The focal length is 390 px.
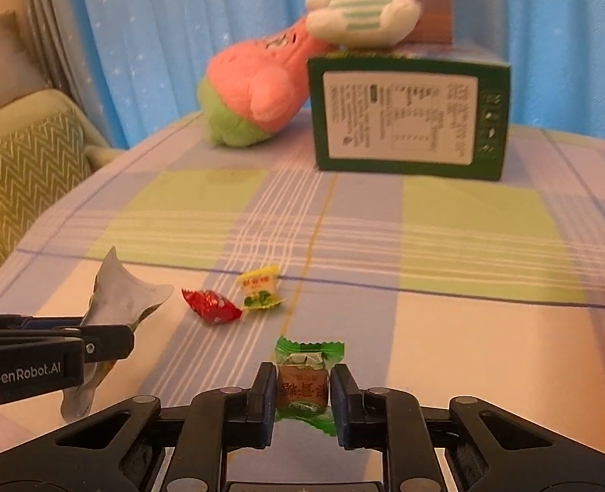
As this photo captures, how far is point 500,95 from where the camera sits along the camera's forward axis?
1.107 feet

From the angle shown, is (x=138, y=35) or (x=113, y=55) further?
(x=113, y=55)

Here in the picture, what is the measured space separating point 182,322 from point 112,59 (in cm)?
116.8

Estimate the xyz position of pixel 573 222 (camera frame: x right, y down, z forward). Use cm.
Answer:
(26.1, -2.8, 32.1)

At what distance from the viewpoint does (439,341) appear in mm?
235

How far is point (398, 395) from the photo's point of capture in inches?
3.58

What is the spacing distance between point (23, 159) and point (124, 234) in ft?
2.84

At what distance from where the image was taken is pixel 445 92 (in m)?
0.35

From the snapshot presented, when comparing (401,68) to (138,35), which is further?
(138,35)

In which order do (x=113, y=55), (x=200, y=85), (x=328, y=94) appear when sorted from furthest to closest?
1. (x=113, y=55)
2. (x=200, y=85)
3. (x=328, y=94)

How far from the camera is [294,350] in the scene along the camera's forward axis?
14.7 cm

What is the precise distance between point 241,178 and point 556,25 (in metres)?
0.61

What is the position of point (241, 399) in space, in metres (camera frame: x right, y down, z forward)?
(-0.016, 0.039, 0.096)

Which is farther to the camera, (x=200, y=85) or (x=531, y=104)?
(x=531, y=104)

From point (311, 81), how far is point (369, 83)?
5.9 centimetres

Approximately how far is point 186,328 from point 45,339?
0.473ft

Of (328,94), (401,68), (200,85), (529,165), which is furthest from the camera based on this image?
(200,85)

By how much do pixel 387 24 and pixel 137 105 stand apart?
1044 millimetres

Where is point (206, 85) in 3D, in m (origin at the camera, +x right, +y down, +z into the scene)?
(-0.127, -0.216, 0.494)

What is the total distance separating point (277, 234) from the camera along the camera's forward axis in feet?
1.13

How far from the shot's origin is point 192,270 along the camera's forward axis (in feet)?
1.04

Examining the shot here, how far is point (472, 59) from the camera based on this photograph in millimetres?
341

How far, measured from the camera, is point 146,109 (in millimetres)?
1155
